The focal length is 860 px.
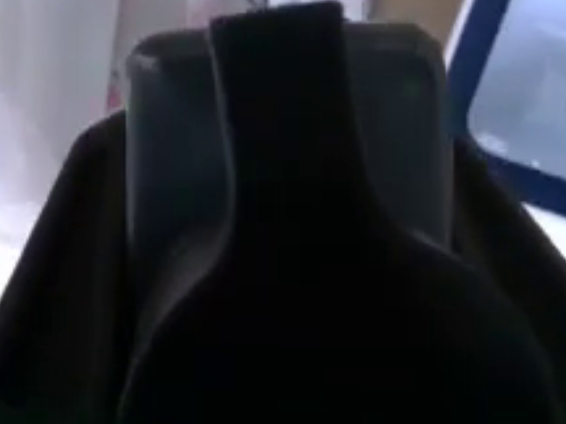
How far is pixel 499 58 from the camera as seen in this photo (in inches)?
11.26

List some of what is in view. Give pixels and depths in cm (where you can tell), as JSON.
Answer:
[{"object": "bag", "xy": [11, 9], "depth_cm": 36.9}, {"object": "dark box", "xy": [179, 147]}]

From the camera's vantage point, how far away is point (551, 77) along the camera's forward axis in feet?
0.93

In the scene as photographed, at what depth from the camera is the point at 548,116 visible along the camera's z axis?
283 millimetres

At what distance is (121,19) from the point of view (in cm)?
38.0

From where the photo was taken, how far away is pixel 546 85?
0.28m

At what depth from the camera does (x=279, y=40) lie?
0.09 m

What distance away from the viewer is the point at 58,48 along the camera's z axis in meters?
0.37

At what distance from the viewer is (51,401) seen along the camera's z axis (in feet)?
0.26
